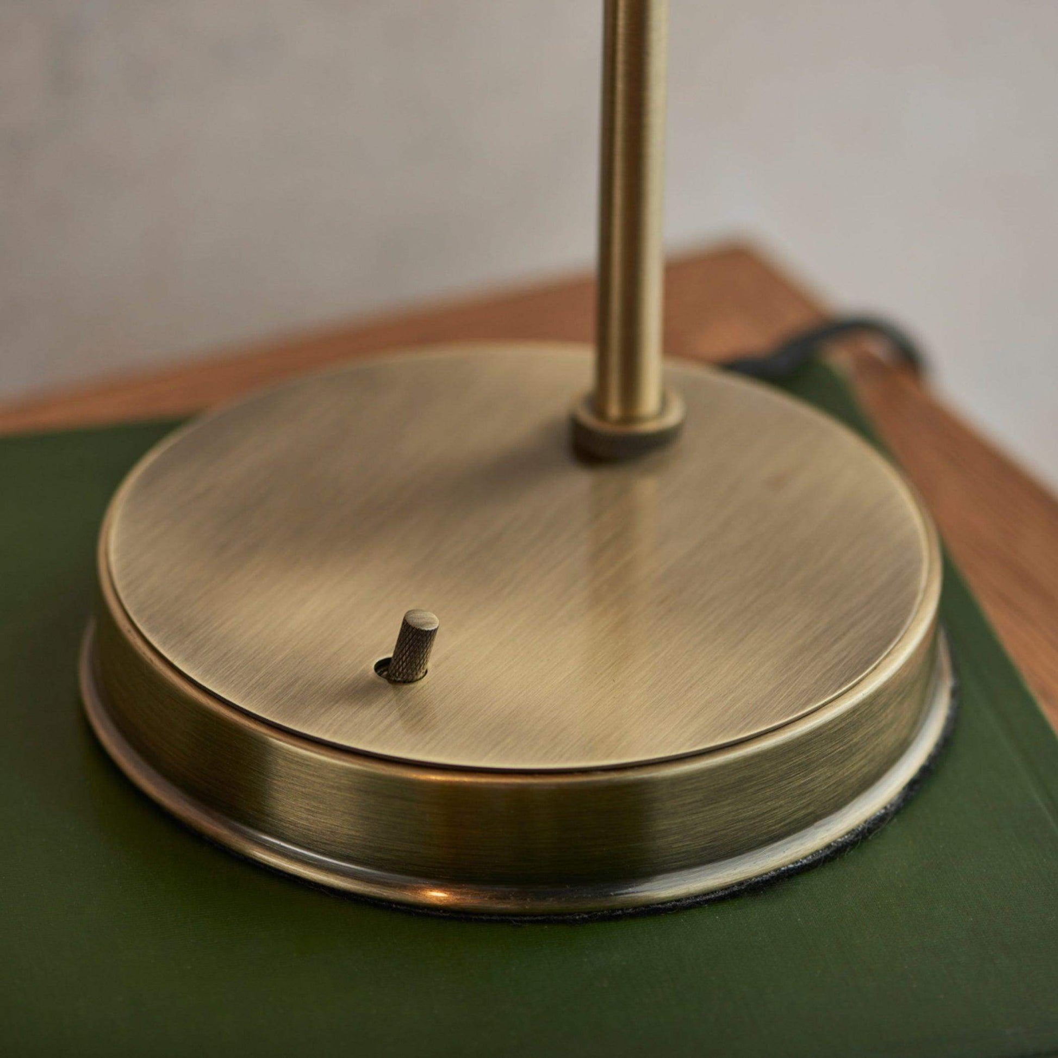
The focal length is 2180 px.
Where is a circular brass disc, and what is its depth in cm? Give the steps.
Pixel: (552, 638)
Edges: (95, 626), (946, 657)
Size in the image = √((946 - 95)² + (657 - 626)²) = 852 px
Physical size ≈ 15.6 cm
Distance from the camera = focal length · physical size / size in the image = 2180 · 15.6 / 852 = 39.9 cm
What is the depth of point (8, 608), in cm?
45.3
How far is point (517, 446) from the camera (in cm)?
45.6
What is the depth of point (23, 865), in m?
0.388
